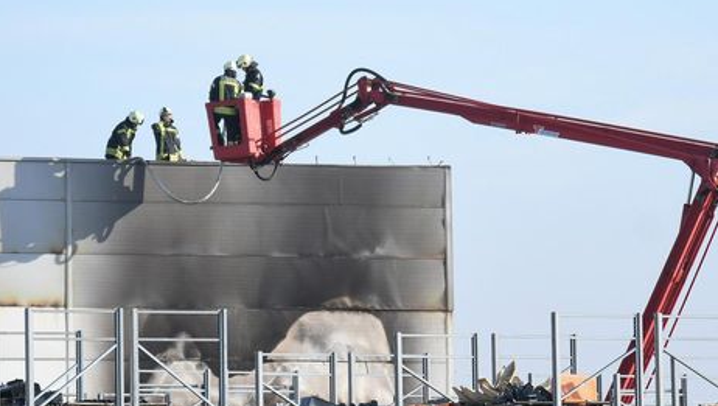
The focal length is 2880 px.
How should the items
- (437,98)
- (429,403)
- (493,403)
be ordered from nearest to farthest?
(493,403), (429,403), (437,98)

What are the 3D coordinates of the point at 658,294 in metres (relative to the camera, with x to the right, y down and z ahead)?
(7.61, 2.33, 73.44)

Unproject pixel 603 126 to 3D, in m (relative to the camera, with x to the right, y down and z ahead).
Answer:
(6.38, -1.99, 75.27)

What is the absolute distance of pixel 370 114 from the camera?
79605mm

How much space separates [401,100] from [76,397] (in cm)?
1427

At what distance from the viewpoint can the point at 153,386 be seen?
65.5 meters

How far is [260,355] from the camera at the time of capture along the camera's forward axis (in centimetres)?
6001

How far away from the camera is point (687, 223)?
74.2 m

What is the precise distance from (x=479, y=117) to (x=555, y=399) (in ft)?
83.6

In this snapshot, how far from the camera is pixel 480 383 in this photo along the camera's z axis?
5627cm

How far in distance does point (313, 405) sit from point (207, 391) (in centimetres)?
743

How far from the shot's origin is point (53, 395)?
53318 millimetres

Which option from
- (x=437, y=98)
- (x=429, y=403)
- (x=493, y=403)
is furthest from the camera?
(x=437, y=98)

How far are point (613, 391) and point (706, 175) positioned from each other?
12.4 metres

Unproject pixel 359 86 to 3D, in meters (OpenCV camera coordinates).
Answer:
(0.02, -3.19, 78.98)

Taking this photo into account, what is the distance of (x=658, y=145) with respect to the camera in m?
74.7

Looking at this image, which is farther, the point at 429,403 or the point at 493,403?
the point at 429,403

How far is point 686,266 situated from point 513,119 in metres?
6.16

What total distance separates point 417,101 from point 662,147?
7398mm

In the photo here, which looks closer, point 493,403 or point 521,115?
point 493,403

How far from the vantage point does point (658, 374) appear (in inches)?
2093

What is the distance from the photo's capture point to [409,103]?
78.6 meters

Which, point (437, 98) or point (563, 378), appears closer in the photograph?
point (563, 378)
